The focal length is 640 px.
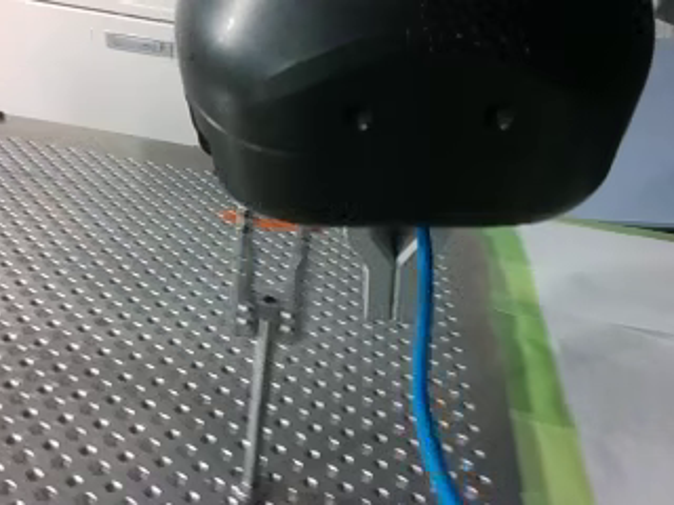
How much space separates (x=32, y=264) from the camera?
1.601 ft

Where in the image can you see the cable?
(424, 400)

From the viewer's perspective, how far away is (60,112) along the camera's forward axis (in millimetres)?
1185

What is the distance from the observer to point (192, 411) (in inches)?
15.01

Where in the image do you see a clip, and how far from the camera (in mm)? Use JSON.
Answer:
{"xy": [255, 388], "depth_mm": 300}

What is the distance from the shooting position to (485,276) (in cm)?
57.9

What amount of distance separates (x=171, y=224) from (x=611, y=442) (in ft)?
1.29

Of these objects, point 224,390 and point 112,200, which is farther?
point 112,200

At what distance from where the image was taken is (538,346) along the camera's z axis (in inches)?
19.54

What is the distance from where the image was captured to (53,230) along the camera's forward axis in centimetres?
53.2

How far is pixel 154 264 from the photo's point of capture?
0.51 meters

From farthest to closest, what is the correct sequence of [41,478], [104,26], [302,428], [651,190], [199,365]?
[104,26] > [651,190] > [199,365] > [302,428] > [41,478]

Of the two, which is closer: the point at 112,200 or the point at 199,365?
the point at 199,365

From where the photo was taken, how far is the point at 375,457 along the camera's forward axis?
1.219ft

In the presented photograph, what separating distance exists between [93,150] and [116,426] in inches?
15.80

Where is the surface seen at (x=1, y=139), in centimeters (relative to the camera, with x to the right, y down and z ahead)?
(-34.4, -11.5, 66.7)

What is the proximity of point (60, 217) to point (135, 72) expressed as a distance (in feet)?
2.20

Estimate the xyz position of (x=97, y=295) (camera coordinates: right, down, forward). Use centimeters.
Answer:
(-17.3, 3.1, 46.6)

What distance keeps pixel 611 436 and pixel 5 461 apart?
0.37 m
